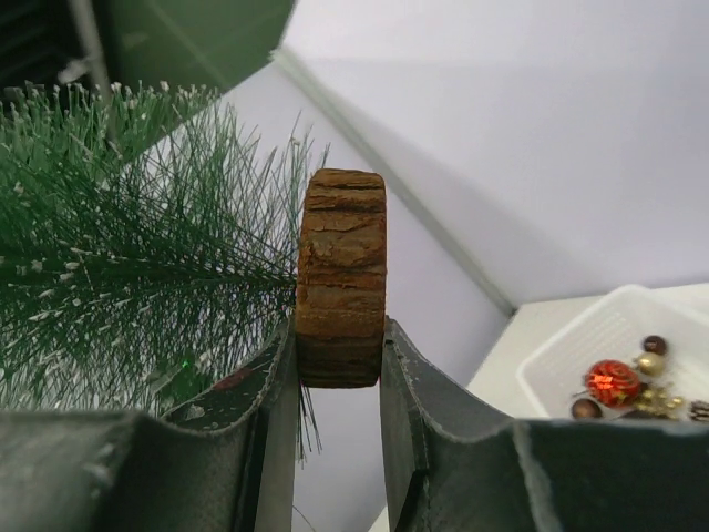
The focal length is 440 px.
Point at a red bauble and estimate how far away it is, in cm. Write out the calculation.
Location: (614, 385)
Edge pixels: (600, 401), (625, 364)
Size in the image = √((625 − 600)² + (401 − 364)²) = 45 px
Actual size ≈ 7.0 cm
Depth = focal length × actual size ÷ size in the image = 440 × 7.0 ÷ 45 = 68.4 cm
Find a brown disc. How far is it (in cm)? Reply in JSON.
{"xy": [340, 294], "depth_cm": 12.4}
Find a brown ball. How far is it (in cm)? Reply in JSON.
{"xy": [584, 409], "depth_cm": 69.8}
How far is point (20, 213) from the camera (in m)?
0.15
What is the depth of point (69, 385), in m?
0.15
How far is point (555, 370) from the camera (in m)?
0.80
